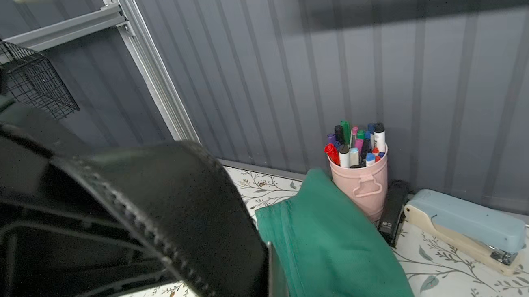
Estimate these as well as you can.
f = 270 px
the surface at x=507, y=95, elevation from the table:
17 centimeters
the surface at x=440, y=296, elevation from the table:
0 centimeters
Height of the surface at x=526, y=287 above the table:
0 centimeters
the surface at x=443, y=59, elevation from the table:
22 centimeters
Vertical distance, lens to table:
37 centimeters
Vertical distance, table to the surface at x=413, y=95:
17 centimeters
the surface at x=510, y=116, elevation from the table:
14 centimeters
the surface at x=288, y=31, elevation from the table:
27 centimeters
